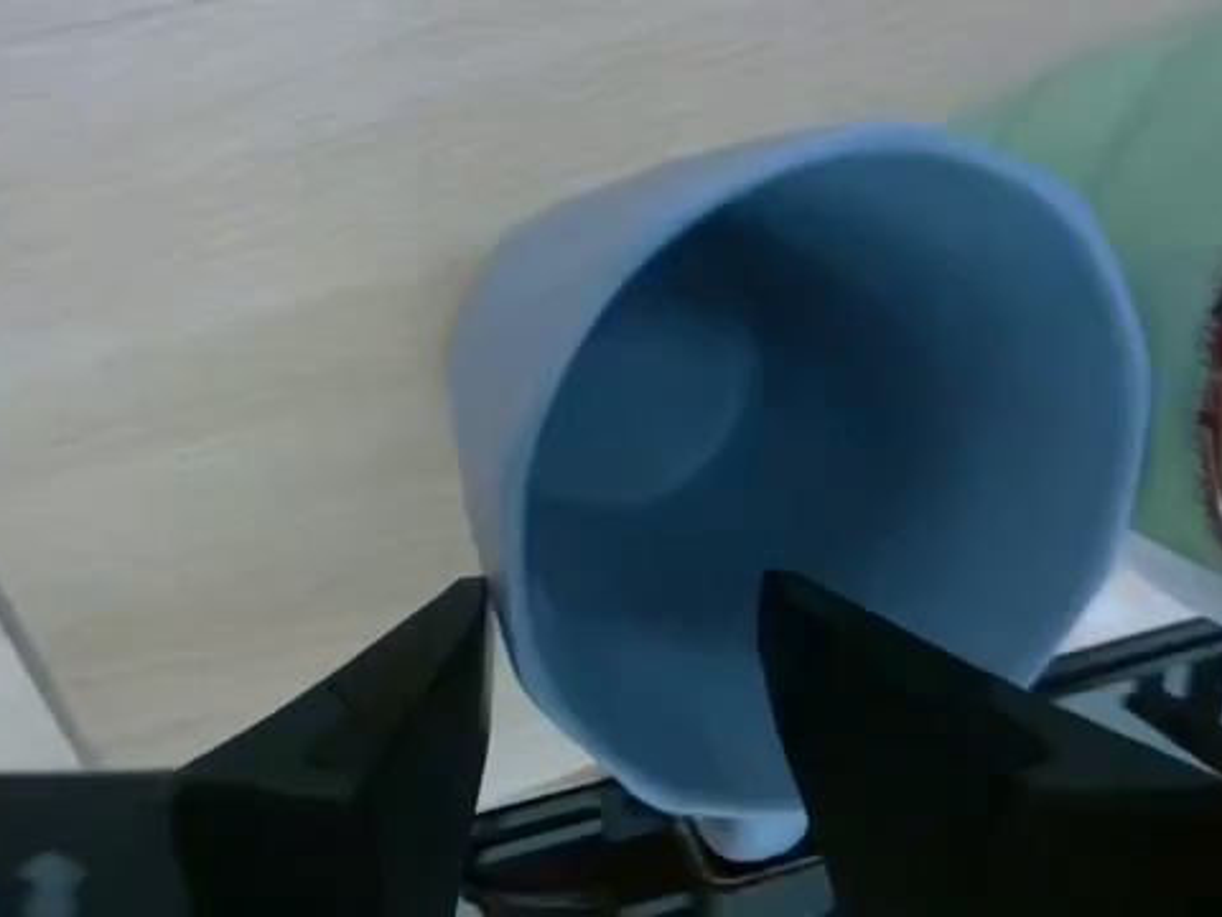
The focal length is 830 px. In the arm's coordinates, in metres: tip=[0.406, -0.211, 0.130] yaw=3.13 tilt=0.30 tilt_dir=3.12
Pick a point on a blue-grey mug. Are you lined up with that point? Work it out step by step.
Blue-grey mug: at (711, 429)
Spot straight below the gripper: (448, 380)
Error right in the picture ≈ 0.054 m
Error up in the picture ≈ -0.004 m
Picture right, in the arm's axes = (cos(yaw), sin(yaw)) = (cos(3.13), sin(3.13)) = (-1.000, 0.012)
Picture up, in the arm's axes = (-sin(yaw), cos(yaw)) = (-0.012, -1.000)
Move = error right × picture right + error up × picture up = 0.054 × (-1.000, 0.012) + (-0.004) × (-0.012, -1.000) = (-0.054, 0.005) m
Target = tip + move = (0.406, -0.211) + (-0.054, 0.005) = (0.352, -0.206) m
Distance to move = √((-0.054)² + 0.005²) = 0.054 m
Lined up (within 0.02 m)? 0.054 ≥ 0.02, so no
